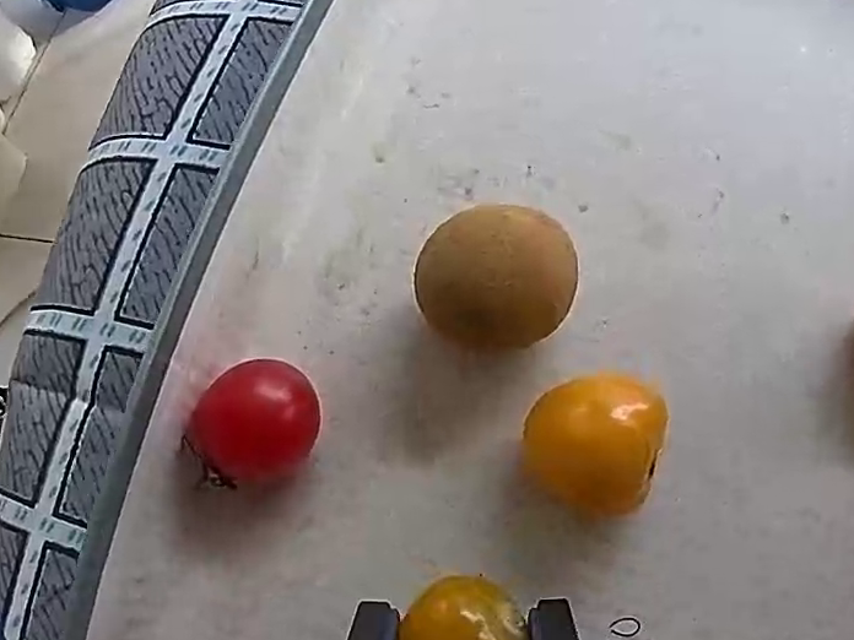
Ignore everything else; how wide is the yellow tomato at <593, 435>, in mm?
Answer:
About 22 mm.
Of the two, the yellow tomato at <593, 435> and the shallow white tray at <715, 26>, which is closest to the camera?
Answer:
That would be the yellow tomato.
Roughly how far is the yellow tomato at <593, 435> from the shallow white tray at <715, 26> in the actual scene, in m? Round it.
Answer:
Approximately 0.11 m.
